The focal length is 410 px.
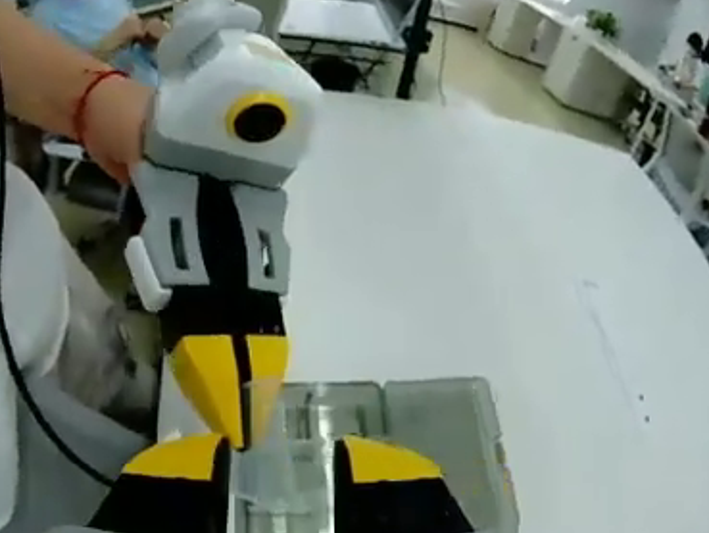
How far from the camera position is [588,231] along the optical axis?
658 millimetres

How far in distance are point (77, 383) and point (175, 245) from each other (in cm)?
23.3

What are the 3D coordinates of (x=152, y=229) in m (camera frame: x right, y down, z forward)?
(-0.082, -0.015, 0.151)

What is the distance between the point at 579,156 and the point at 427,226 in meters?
0.592

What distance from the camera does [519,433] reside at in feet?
1.256

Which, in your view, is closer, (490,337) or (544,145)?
(490,337)

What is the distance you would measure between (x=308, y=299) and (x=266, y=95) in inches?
12.00

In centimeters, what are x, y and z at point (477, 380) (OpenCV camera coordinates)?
(12.4, 11.0, 37.9)

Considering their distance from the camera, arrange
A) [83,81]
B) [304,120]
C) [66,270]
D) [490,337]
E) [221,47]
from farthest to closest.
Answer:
[490,337]
[66,270]
[83,81]
[304,120]
[221,47]

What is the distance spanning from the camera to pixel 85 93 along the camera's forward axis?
7.63 inches

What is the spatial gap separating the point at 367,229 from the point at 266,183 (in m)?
0.332

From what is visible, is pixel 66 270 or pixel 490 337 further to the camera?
pixel 490 337

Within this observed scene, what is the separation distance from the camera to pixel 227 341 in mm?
151

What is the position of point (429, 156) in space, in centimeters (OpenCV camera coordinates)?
(13.4, -18.7, 68.0)

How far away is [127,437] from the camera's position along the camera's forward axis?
27.5 cm

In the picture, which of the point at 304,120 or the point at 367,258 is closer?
the point at 304,120

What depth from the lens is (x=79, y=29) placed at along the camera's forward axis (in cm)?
70.3

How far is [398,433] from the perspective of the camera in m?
0.332

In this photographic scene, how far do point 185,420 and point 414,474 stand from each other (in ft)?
0.976

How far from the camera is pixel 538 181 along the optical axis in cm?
72.1

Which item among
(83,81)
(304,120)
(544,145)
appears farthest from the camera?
(544,145)

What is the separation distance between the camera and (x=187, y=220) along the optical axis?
0.165 meters

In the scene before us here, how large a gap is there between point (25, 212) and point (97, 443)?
0.177 meters
